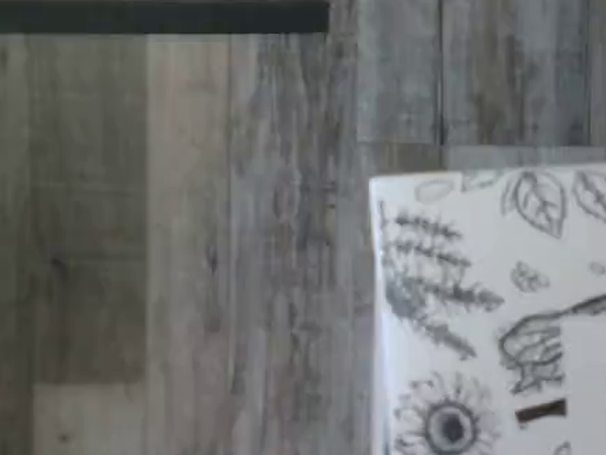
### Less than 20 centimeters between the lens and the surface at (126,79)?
No

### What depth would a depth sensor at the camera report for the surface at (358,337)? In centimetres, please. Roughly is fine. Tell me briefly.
Its depth is about 49 centimeters.

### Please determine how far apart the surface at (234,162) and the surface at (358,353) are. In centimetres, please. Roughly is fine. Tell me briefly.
Around 13 centimeters.

